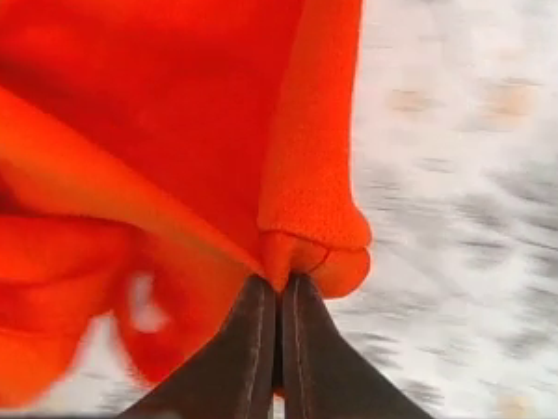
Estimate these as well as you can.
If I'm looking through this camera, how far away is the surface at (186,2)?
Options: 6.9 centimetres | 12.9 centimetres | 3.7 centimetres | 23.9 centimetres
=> 23.9 centimetres
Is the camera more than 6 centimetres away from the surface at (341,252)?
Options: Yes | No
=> Yes
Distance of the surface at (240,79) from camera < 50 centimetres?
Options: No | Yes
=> Yes
